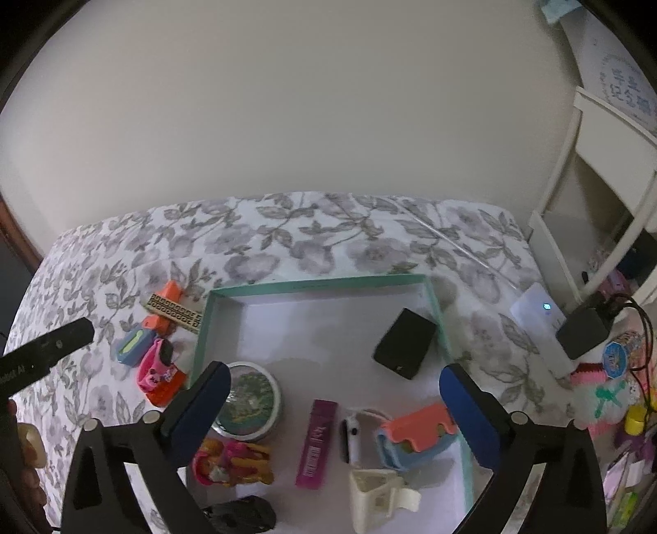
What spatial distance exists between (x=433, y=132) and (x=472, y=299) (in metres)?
0.25

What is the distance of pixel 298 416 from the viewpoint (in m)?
0.20

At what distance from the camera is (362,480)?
0.14 metres

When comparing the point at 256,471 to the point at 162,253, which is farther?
the point at 162,253

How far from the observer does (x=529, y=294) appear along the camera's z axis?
0.23 m

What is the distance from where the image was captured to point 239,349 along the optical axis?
0.777 feet

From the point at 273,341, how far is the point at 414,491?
18.5 centimetres

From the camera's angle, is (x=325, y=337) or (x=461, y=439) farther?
(x=325, y=337)

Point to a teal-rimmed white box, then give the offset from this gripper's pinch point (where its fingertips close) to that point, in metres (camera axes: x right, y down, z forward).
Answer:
(435,304), offset (0.096, -0.022, 0.096)

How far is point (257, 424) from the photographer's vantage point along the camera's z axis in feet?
0.55

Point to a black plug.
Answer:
(583, 329)

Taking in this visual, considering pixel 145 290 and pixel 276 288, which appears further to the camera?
pixel 145 290

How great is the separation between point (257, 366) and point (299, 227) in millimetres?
205

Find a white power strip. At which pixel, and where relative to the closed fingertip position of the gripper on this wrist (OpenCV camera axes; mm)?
(538, 308), offset (229, -15, 85)

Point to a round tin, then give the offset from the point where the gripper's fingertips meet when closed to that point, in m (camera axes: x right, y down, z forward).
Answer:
[251,397], offset (-0.067, 0.050, 0.054)

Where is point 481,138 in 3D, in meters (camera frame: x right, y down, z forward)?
(0.227, -0.231, 0.288)

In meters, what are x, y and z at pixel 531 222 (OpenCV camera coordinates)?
(0.391, -0.133, 0.373)

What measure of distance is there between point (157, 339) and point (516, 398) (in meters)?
0.39

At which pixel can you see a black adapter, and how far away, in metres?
(405, 343), 0.205 metres

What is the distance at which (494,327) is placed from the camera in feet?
0.78

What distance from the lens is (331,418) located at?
0.19 m

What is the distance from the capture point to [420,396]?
0.666 feet

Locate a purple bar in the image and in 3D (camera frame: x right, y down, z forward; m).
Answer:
[317,442], at (-0.012, 0.122, 0.176)
